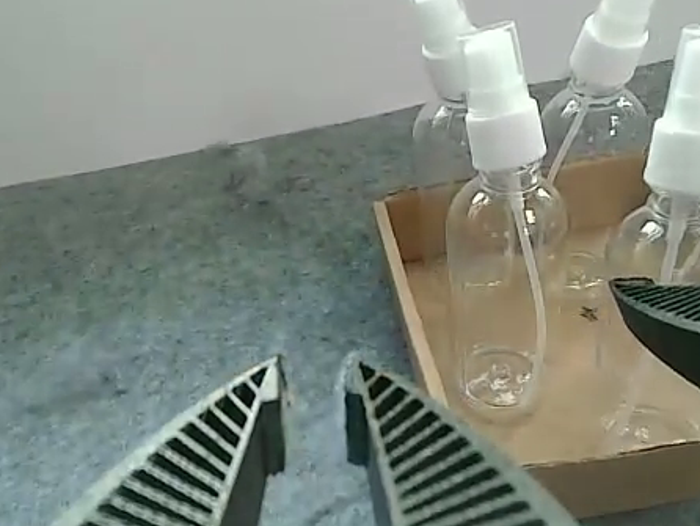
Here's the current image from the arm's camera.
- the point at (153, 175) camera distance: 45 centimeters
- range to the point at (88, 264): 39 centimeters
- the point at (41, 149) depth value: 45 centimeters
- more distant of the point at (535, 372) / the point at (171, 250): the point at (171, 250)
